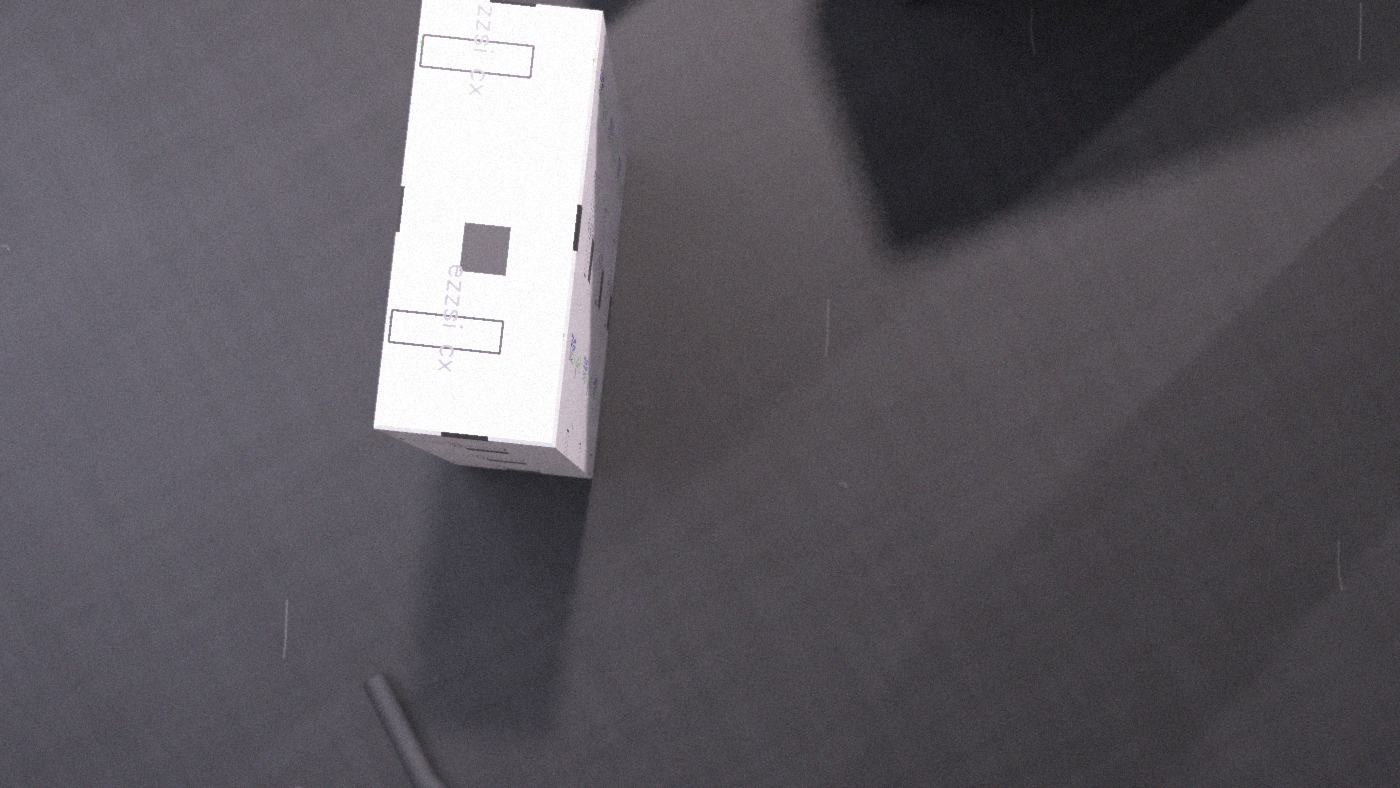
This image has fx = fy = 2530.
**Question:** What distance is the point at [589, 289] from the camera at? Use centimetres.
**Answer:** 55.4

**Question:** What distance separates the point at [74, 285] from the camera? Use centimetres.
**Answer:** 66.4

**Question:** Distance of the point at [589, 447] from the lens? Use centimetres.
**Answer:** 62.7

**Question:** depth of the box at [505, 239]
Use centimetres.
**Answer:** 49.4

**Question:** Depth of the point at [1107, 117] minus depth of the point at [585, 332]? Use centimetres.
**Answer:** 11.1

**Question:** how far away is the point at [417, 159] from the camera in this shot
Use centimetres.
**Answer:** 49.5

